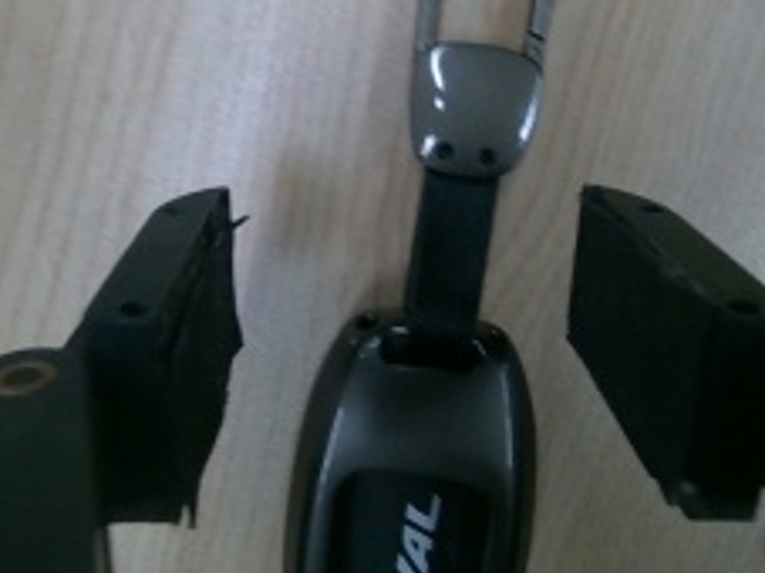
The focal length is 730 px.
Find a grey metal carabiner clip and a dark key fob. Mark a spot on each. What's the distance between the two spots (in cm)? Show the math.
Grey metal carabiner clip: at (476, 85), depth ≈ 11.5 cm
Dark key fob: at (412, 487), depth ≈ 11.6 cm
Difference across the image ≈ 6.4 cm
Depth difference = 11.6 − 11.5 = 0.1 cm
Distance = √(difference across the image² + depth difference²) = √(6.4² + 0.1²) = 6.4 cm
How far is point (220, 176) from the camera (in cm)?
13.1
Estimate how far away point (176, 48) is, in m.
0.128
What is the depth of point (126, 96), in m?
0.130
